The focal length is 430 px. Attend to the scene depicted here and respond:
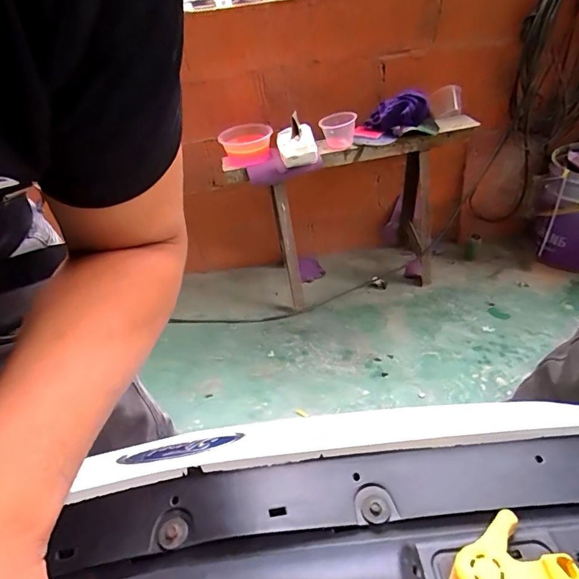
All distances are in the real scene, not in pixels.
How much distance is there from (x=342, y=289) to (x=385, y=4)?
3.163 ft

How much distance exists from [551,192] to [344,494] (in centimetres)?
158.2

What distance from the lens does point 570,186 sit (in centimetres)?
150.7

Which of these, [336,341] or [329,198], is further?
[329,198]

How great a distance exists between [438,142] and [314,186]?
1.744ft

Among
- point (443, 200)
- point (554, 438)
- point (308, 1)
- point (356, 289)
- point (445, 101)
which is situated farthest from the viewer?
point (356, 289)

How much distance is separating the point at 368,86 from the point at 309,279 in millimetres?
737

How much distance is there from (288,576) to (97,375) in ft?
0.580

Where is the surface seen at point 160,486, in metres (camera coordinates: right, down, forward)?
(-0.101, 0.155, 0.342)

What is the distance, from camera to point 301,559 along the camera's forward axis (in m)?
0.289

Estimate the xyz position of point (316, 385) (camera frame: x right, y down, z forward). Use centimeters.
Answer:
(8.3, 29.7, 135.2)

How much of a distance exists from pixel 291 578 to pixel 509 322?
57.70 inches

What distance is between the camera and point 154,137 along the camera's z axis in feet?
0.921

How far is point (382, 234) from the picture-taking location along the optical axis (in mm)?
1767

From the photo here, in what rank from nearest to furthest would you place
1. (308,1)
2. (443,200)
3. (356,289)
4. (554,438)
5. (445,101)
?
(554,438) < (308,1) < (445,101) < (443,200) < (356,289)

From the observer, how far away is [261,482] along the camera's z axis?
0.338 m

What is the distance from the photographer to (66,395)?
0.810ft

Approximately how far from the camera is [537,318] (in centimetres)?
150.9

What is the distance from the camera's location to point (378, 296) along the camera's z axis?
163.8 cm

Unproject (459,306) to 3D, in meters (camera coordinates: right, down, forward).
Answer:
(0.619, 0.061, 1.586)

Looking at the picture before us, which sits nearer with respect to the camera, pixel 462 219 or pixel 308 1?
pixel 308 1

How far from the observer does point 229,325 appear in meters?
1.576

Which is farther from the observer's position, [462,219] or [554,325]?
[462,219]
